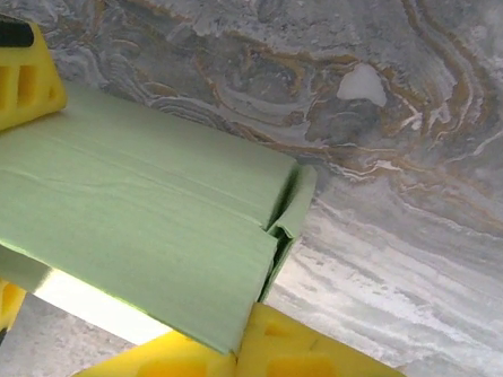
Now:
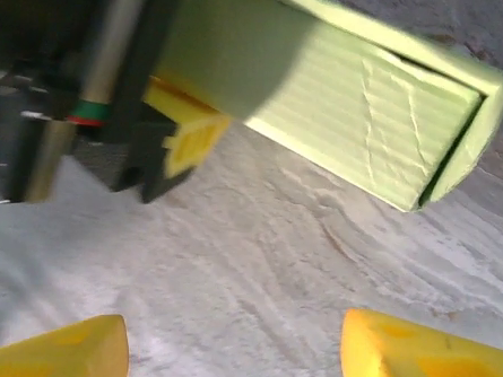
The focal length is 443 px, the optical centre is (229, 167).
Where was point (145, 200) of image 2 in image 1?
moved
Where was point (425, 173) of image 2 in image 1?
moved
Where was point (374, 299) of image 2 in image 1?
hidden
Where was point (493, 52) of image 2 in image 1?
[401, 68]
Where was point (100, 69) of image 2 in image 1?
moved
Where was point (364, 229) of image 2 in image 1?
[293, 292]
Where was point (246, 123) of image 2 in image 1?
moved
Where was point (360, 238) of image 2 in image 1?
[290, 303]
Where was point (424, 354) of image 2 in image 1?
on the gripper
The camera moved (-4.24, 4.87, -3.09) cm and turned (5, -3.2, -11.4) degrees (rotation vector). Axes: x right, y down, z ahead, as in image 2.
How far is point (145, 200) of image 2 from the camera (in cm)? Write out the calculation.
Same point in image 1: it moved, so can't triangulate
Depth ≈ 12.5 cm
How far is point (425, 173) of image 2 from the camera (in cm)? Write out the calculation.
Same point in image 1: it moved, so can't triangulate
Depth ≈ 11.2 cm
